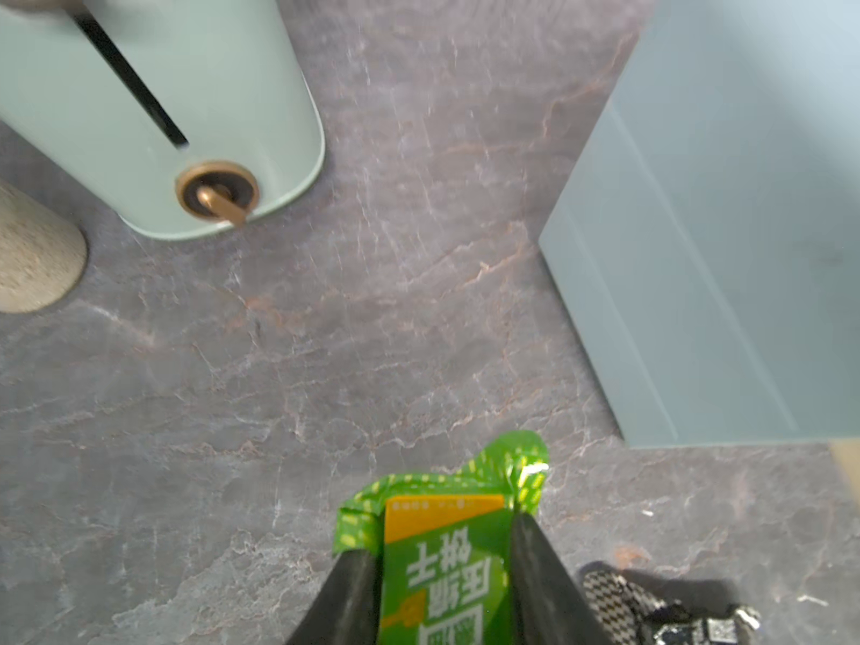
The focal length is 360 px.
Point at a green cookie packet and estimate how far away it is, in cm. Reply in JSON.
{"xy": [435, 522], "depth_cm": 8.5}
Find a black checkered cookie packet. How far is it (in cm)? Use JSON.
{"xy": [639, 619], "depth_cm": 17.5}
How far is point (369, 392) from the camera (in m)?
0.214
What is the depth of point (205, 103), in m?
0.160
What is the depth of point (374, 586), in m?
0.082
